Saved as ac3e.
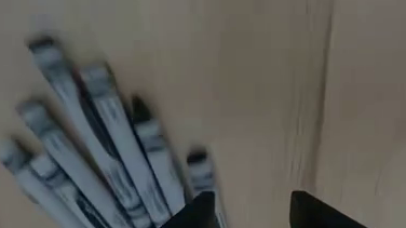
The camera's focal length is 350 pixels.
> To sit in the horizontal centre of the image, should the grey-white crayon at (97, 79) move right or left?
right
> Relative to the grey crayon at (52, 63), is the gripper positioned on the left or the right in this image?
right
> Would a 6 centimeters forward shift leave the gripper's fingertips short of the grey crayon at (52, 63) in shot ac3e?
nope
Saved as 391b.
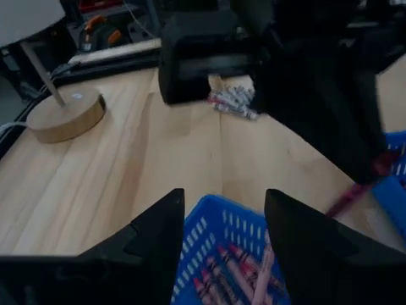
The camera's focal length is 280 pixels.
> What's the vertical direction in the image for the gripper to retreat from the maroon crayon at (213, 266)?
up
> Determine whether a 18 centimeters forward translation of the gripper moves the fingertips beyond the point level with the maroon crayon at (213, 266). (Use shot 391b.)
yep
